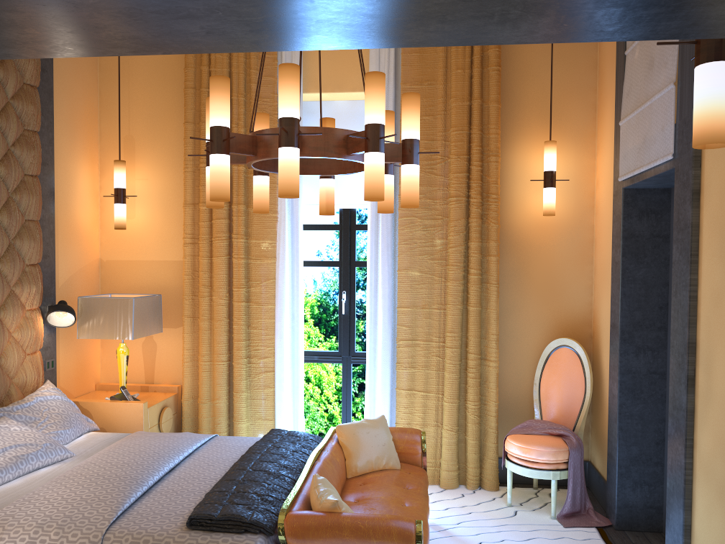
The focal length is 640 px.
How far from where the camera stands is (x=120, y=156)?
4.97 metres

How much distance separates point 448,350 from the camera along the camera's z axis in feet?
15.4

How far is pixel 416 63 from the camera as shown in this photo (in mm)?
4761

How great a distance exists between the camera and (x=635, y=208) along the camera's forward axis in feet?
13.0

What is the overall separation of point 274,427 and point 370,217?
5.85ft

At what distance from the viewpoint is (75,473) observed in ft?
10.6

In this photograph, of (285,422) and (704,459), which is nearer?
(704,459)

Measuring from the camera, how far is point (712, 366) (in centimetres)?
276

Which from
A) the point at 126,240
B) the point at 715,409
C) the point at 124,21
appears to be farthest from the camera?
the point at 126,240

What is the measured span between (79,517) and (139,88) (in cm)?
352

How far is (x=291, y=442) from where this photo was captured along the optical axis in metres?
3.83

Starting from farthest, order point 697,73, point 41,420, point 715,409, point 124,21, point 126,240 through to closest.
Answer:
point 126,240
point 41,420
point 715,409
point 697,73
point 124,21

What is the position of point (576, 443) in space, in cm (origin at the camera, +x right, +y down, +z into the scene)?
(143, 114, 423)

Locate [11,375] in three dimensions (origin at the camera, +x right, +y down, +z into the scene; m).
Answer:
(-2.21, 0.65, 4.00)

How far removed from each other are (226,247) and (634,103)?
2.97 m

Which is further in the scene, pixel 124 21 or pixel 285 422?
pixel 285 422

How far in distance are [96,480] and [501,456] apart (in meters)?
2.99

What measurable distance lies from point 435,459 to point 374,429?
1.05m

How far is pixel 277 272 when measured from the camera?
4.89 m

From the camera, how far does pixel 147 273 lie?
517cm

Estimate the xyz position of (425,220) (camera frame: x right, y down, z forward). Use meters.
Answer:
(0.47, -0.38, 4.76)

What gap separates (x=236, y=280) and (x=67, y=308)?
1.19 m

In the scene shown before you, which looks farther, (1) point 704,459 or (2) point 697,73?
(1) point 704,459
